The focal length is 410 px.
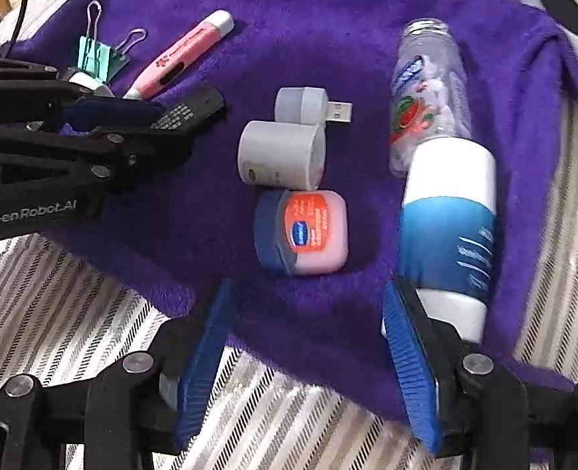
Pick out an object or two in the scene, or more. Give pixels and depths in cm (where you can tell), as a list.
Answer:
- small Vaseline jar (300,231): 15.6 cm
- blue-and-white roll-on bottle (445,220): 13.1 cm
- small USB night light (308,107): 17.5 cm
- grey cylinder (282,154): 16.2 cm
- clear candy bottle (430,88)

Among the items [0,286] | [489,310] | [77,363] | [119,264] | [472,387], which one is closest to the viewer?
[472,387]

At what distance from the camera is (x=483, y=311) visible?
0.12 meters

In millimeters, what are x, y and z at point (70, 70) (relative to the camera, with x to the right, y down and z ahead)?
(-150, -105, 231)

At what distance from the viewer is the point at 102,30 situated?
0.26 metres

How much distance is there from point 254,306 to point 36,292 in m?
0.12

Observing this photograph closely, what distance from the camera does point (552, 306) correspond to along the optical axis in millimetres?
148

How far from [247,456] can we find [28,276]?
151mm

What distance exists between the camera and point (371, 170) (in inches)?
7.18

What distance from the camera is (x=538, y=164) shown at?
0.14m

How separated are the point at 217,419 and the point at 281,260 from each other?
7.2cm

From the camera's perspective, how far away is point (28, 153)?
124 millimetres

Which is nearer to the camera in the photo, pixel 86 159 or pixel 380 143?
pixel 86 159

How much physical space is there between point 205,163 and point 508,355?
15.9 centimetres

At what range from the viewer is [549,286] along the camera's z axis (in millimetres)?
152

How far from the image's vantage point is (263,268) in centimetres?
16.6

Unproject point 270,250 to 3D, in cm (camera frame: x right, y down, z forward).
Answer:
(-0.7, 0.6, 15.7)

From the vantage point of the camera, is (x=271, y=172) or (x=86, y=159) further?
(x=271, y=172)
